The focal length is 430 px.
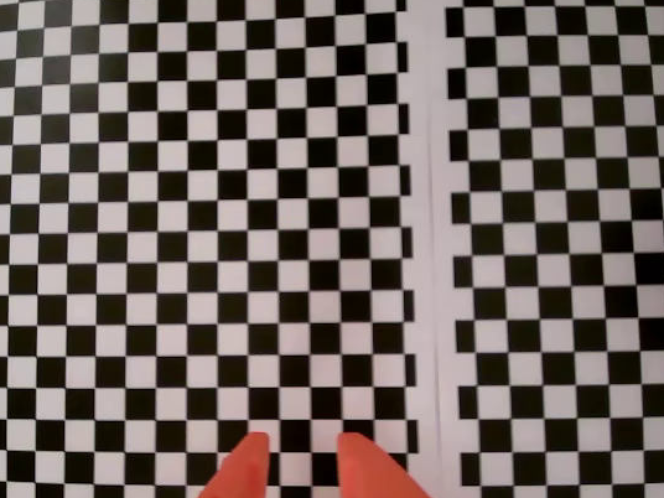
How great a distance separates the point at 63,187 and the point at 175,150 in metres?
0.03

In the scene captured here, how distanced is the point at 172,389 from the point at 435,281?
0.191 feet

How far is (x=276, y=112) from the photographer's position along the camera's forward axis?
0.295ft

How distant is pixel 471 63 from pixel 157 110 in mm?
67

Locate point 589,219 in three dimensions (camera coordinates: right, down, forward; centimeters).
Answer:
(5.2, -0.6, 8.8)

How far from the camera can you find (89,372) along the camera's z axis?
3.51 inches

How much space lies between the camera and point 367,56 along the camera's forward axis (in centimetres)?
9.0

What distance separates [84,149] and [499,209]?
8.8 cm

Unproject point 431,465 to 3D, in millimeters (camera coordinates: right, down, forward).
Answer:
(20, 43, 87)

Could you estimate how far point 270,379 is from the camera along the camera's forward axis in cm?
8.8

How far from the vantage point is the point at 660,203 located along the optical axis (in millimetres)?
88

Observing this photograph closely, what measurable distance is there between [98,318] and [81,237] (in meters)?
0.02

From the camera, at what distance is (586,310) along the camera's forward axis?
8.7 cm

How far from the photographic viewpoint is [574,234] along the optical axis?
0.09 metres

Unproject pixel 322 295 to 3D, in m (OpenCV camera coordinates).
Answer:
(-0.002, 0.010, 0.089)

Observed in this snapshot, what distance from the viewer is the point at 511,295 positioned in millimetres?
88

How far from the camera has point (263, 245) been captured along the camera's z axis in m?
0.09

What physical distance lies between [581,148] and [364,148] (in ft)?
0.14
